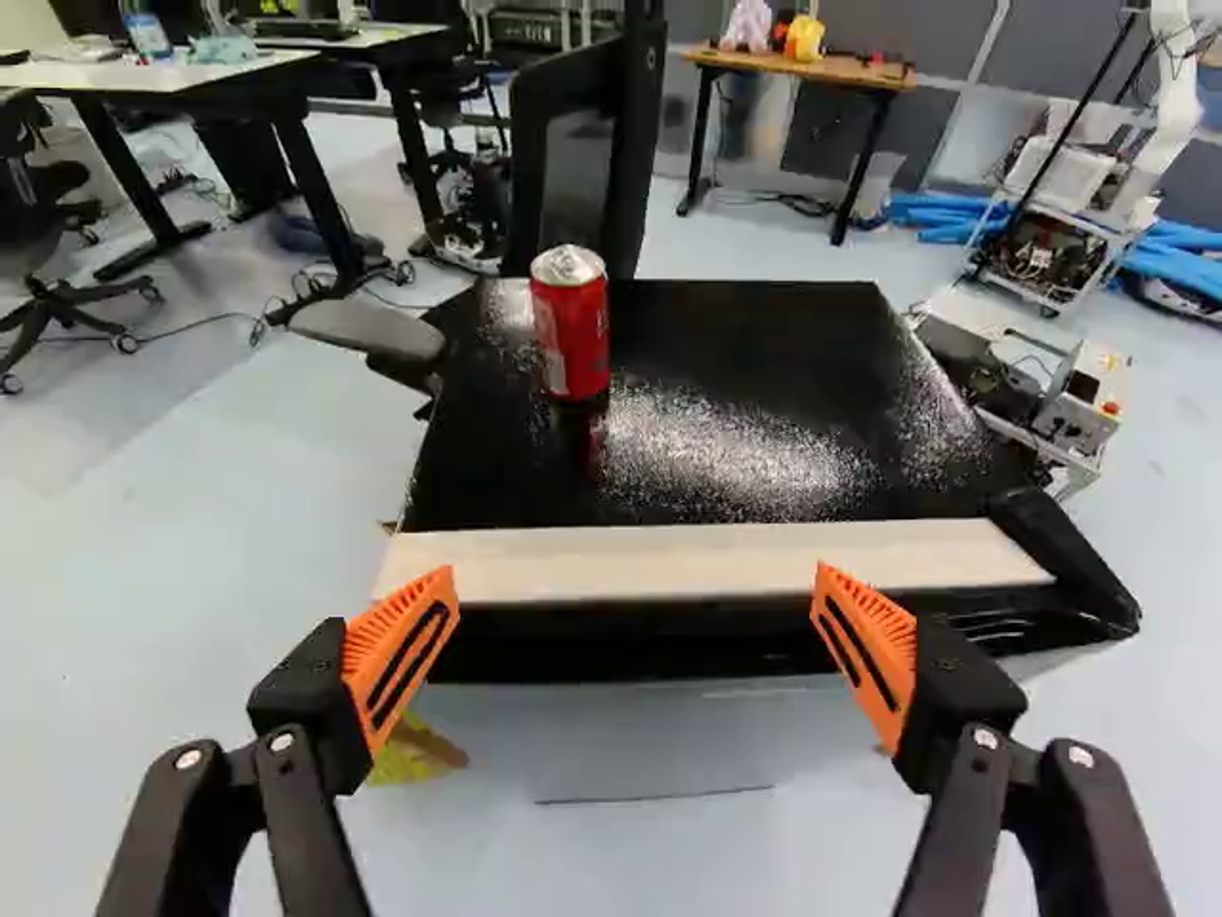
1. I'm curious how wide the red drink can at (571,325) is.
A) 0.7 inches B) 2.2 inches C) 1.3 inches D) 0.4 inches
B
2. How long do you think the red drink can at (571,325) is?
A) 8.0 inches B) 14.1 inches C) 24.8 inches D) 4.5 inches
D
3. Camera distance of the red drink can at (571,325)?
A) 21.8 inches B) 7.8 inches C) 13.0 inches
C
